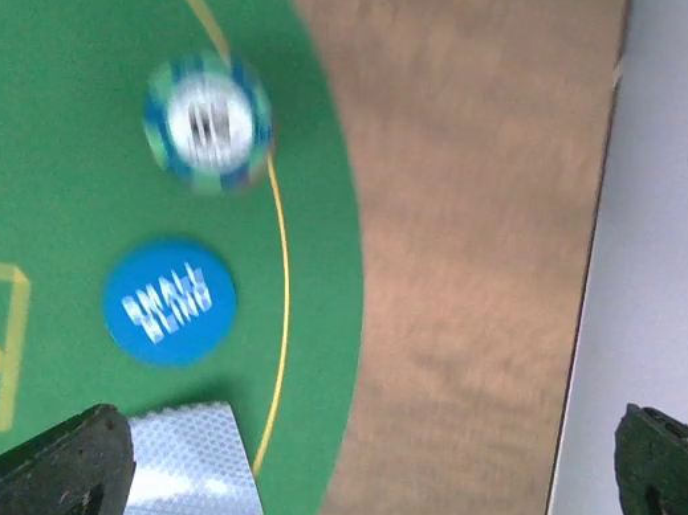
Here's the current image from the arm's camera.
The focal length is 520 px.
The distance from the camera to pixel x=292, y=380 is 225 millimeters.
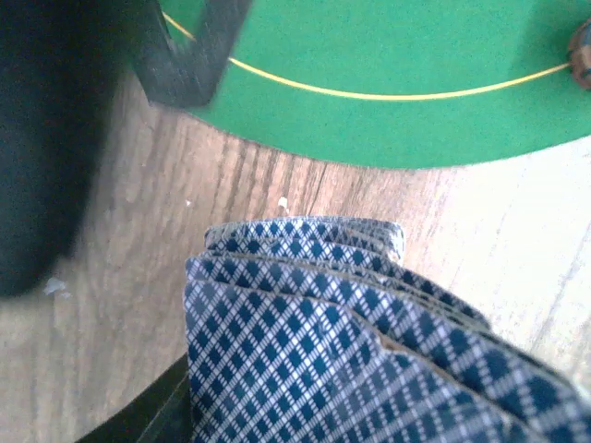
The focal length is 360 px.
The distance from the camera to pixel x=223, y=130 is 204 millimeters.
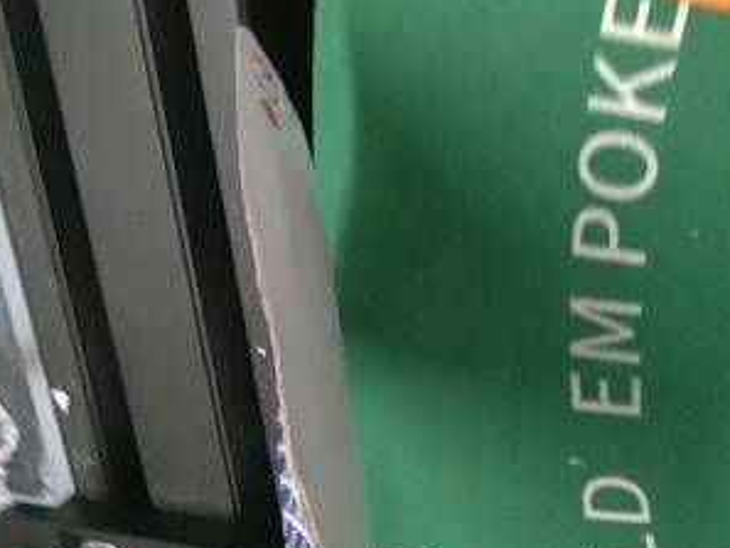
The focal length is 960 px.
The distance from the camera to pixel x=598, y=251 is 136 millimeters.
